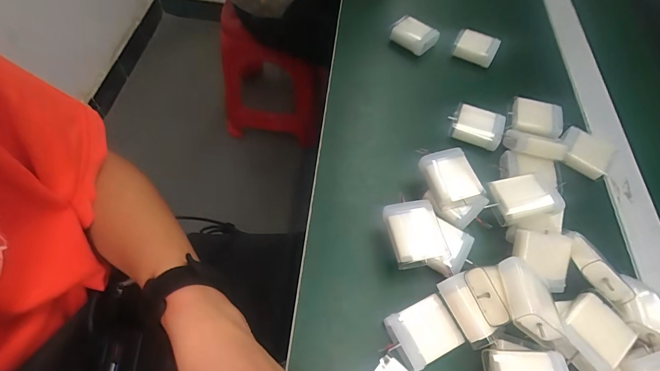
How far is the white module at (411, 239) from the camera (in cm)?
28.2
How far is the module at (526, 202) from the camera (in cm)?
30.4
